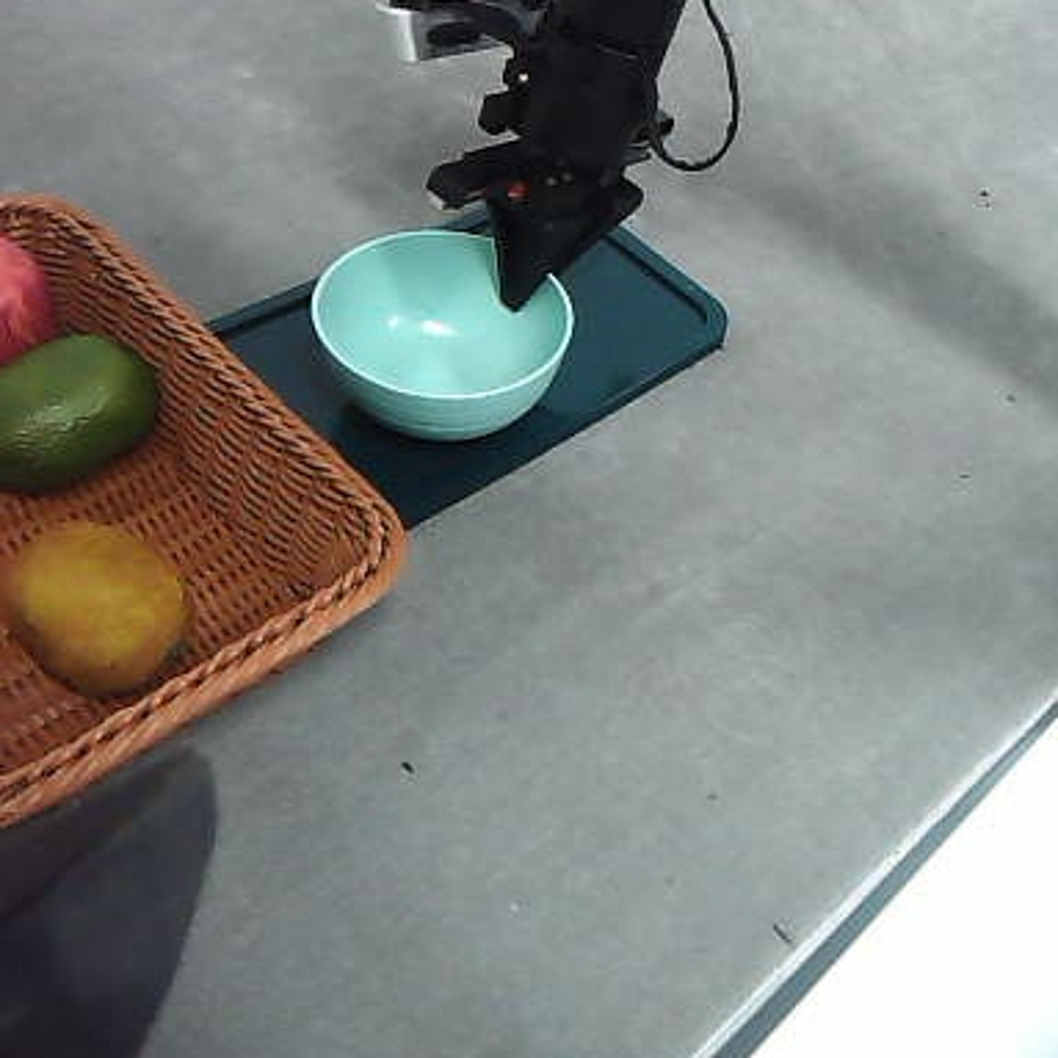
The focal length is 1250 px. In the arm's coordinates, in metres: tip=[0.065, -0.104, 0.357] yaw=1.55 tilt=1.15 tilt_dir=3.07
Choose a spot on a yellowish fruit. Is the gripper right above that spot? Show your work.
Yellowish fruit: pixel (98, 600)
Going straight down, the gripper lands: below the picture
Error right in the picture ≈ -0.187 m
Error up in the picture ≈ 0.230 m
Picture right, in the arm's axes = (cos(yaw), sin(yaw)) = (cos(1.55), sin(1.55)) = (0.021, 1.000)
Picture up, in the arm's axes = (-sin(yaw), cos(yaw)) = (-1.000, 0.021)
Move = error right × picture right + error up × picture up = -0.187 × (0.021, 1.000) + 0.230 × (-1.000, 0.021) = (-0.234, -0.182) m
Target = tip + move = (0.065, -0.104) + (-0.234, -0.182) = (-0.169, -0.286) m
Length of the move = √((-0.234)² + (-0.182)²) = 0.296 m
Lined up (within 0.02 m)? 0.296 ≥ 0.02, so no
